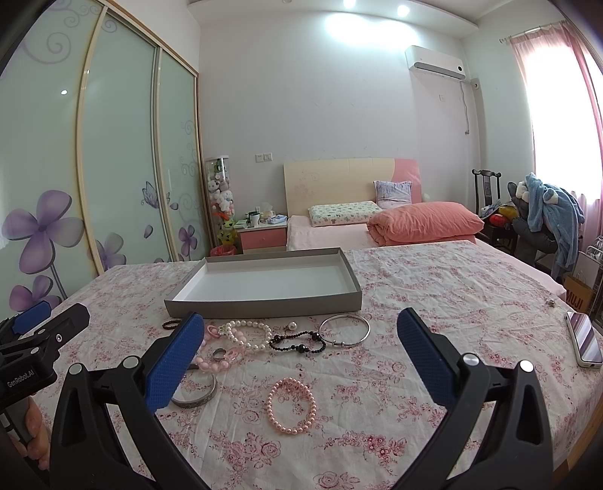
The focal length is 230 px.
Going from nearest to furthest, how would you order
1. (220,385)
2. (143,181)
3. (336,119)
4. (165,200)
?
(220,385) < (143,181) < (165,200) < (336,119)

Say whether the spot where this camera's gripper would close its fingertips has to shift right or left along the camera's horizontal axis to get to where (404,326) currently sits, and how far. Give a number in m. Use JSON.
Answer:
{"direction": "right", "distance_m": 0.047}

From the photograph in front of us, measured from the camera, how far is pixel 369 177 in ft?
7.41

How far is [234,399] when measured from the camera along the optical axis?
0.646 ft

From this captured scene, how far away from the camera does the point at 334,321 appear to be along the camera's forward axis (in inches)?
12.67

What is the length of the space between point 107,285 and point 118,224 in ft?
2.61

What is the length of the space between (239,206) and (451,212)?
1.98 meters

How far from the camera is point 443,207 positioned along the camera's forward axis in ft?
4.13

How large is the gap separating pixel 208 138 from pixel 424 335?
2601mm

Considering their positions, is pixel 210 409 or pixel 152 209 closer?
pixel 210 409

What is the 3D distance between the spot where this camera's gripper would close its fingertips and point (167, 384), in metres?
0.08

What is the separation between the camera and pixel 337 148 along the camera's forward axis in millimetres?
2241

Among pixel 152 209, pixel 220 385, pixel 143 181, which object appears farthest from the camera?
pixel 152 209

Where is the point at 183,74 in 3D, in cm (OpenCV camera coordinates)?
(-115.4, -167.7, 160.3)

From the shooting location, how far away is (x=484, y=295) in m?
0.31

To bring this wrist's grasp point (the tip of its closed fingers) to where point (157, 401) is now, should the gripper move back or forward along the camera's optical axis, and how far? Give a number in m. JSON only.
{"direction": "back", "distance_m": 0.074}

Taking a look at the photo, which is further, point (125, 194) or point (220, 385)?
point (125, 194)

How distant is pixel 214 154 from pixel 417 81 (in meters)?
2.48

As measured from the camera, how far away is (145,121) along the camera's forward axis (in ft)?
3.98

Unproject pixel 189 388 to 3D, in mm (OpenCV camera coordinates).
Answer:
(-128, 164, 206)

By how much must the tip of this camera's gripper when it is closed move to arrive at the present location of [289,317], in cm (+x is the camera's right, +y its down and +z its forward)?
(-1.9, 7.3, 20.8)

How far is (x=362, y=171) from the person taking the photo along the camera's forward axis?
7.368ft

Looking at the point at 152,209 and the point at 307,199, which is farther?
the point at 307,199

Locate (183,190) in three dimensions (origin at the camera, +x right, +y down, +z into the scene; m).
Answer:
(-1.047, -0.486, 1.840)

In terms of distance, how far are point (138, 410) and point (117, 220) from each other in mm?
1414

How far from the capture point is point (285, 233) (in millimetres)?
2113

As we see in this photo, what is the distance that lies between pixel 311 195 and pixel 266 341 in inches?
83.33
